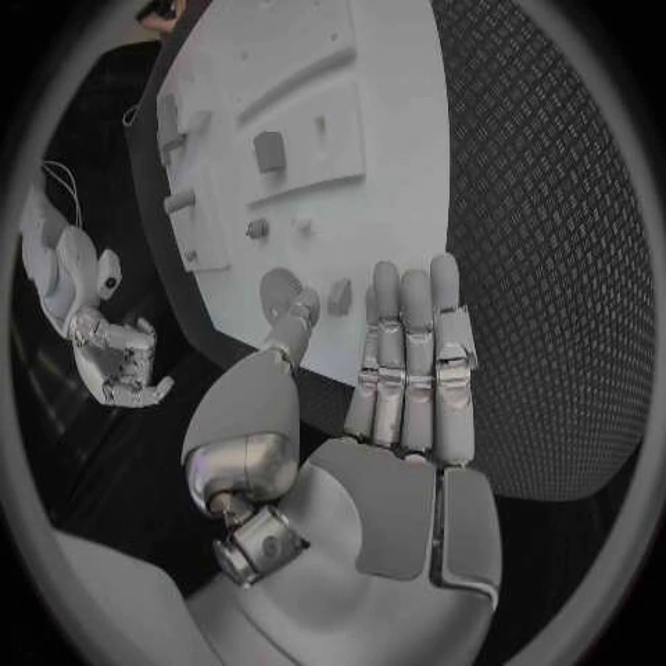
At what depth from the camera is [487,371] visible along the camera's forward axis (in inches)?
4.65

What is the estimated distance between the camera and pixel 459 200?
84 mm

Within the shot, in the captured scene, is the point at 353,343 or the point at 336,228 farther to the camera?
the point at 353,343

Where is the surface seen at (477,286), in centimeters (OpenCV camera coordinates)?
(9.4, -2.4, 10.0)

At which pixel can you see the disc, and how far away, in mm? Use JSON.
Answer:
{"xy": [280, 290], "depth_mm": 162}

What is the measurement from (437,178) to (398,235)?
0.04 meters

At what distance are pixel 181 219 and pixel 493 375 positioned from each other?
1.286ft

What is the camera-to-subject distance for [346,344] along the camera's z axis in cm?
17.3

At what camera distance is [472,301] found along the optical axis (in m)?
0.11

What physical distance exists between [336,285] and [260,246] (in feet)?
0.30

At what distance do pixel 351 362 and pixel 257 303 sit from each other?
124mm

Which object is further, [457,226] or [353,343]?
[353,343]

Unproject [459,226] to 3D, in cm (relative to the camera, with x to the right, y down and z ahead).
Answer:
(7.6, -5.1, 9.1)

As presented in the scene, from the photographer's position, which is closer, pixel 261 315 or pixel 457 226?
pixel 457 226

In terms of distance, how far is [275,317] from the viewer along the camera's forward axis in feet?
0.57

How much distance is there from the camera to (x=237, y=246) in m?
0.18

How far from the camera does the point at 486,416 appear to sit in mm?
134

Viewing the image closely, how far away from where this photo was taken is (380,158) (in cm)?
9.2
